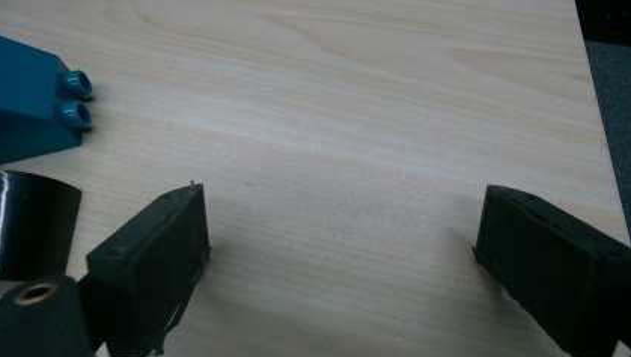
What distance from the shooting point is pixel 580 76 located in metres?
0.137

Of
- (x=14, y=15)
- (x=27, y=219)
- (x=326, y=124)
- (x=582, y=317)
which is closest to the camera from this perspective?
(x=582, y=317)

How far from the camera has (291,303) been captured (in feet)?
0.311

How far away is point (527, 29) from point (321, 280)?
14.9cm

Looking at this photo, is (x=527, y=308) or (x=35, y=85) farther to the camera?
(x=35, y=85)

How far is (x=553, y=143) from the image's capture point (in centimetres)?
12.1

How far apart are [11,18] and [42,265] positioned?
0.452ft

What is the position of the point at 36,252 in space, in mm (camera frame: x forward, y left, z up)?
(93, 80, -21)

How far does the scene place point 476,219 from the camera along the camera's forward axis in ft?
0.351

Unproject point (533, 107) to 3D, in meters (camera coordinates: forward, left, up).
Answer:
(0.129, -0.086, 0.028)

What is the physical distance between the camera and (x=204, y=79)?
137 millimetres

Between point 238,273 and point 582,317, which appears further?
point 238,273

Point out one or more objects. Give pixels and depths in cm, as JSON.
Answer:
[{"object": "blue brick", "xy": [33, 95], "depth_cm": 10.8}, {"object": "black brick", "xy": [24, 225], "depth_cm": 9.3}]

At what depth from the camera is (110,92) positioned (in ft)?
0.438

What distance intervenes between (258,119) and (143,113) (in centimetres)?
4.6

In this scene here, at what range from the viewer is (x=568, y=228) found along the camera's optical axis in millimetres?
65

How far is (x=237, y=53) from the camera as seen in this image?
5.68 inches

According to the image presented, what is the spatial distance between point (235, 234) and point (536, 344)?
92 mm
